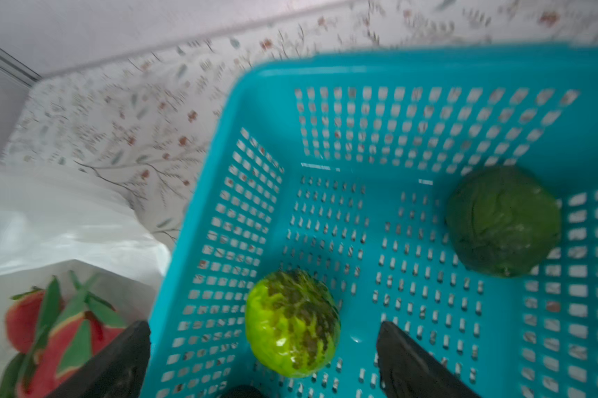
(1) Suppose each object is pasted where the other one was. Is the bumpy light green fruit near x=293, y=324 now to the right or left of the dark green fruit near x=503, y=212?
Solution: Right.
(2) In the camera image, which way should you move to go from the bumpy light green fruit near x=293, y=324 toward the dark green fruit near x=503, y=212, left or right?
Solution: Right.
